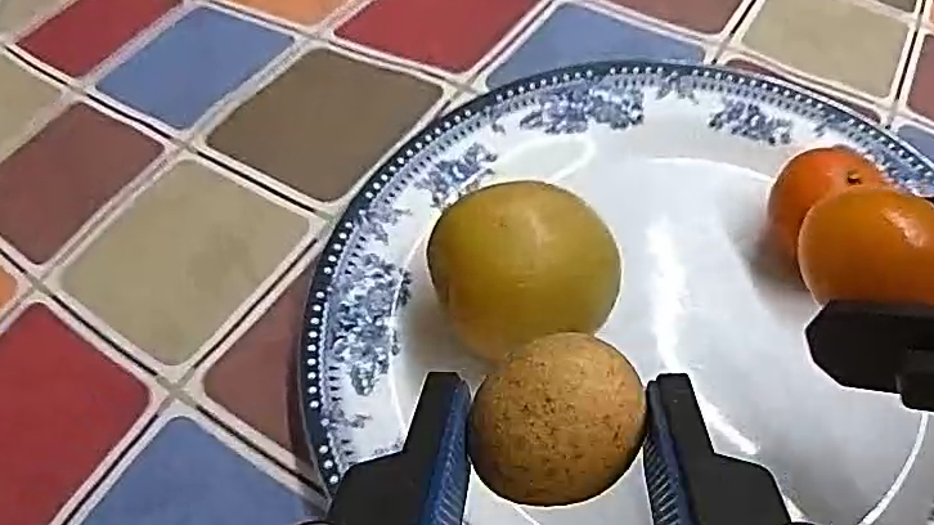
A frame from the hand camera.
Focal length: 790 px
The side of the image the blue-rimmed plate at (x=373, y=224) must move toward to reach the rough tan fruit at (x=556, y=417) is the right.
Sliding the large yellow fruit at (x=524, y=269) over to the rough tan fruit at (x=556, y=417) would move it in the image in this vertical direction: down.
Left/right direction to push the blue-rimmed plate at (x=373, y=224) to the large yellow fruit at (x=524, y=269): right.
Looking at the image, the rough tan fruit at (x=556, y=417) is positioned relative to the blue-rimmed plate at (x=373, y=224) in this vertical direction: down.
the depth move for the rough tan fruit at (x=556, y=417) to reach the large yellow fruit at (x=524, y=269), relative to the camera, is farther
